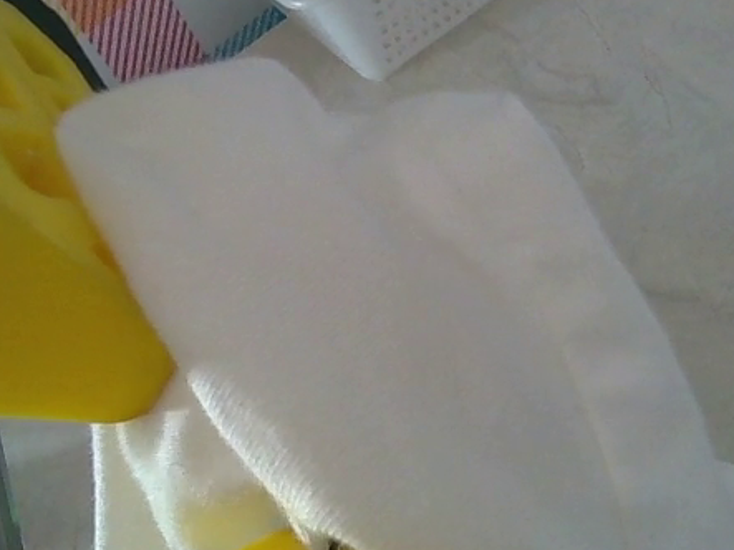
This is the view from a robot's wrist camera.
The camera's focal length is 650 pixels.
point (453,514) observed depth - 2.6 inches.
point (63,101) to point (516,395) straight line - 3.0 inches.
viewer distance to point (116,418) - 3.2 inches.
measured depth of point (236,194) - 3.1 inches.
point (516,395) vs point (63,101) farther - Point (63,101).
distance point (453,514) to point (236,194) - 1.7 inches.
